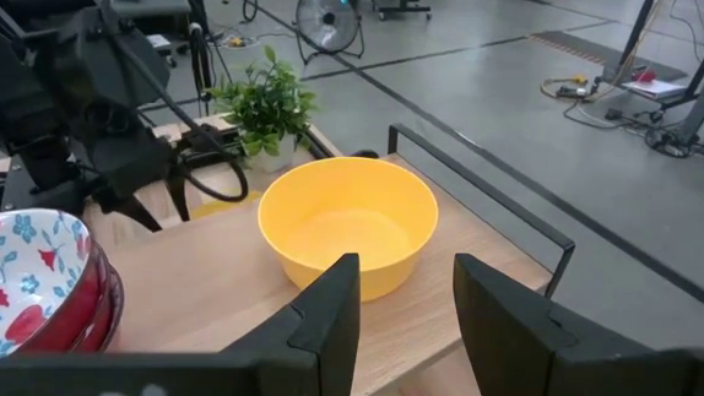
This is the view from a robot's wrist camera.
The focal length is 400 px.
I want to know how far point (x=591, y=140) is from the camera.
It's 232.4 centimeters away.
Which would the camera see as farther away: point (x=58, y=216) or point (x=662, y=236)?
I think point (x=662, y=236).
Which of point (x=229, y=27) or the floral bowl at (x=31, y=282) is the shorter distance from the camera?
That's the floral bowl at (x=31, y=282).
